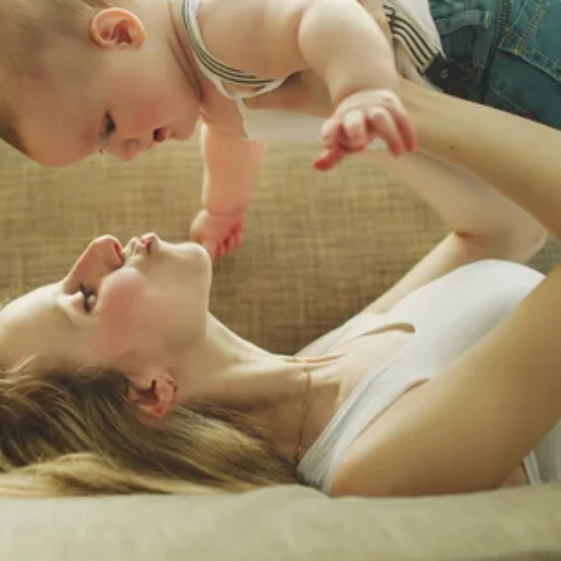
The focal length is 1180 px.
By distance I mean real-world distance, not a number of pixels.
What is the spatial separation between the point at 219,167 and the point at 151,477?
0.46 meters

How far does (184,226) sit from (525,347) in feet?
2.51

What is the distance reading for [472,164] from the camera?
103cm

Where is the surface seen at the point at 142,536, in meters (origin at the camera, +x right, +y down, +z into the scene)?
(-0.10, 0.18, 0.83)

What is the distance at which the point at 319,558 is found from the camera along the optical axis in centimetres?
77

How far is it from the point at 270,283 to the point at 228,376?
15.0 inches

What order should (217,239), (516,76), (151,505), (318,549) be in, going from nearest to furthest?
(318,549)
(151,505)
(516,76)
(217,239)

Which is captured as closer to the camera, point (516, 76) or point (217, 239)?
point (516, 76)

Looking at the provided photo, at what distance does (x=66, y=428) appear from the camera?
47.9 inches

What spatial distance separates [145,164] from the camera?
5.50ft

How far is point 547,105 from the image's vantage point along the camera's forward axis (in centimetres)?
116

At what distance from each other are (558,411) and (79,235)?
86 cm

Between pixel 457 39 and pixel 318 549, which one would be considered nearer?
pixel 318 549

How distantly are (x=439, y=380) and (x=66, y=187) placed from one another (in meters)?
0.81

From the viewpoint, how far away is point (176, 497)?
1.02 metres

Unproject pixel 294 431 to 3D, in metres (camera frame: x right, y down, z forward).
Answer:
(0.02, 0.16, 1.28)

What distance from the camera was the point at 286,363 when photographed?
131 centimetres

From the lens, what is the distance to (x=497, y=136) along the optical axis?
1.03 meters

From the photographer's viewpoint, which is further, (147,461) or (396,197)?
(396,197)

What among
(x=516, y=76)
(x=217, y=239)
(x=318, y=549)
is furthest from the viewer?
(x=217, y=239)

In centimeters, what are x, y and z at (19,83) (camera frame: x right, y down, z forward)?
(-25, -19, 110)

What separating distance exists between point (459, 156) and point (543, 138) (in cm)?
8

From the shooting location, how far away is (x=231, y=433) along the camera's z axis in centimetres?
123
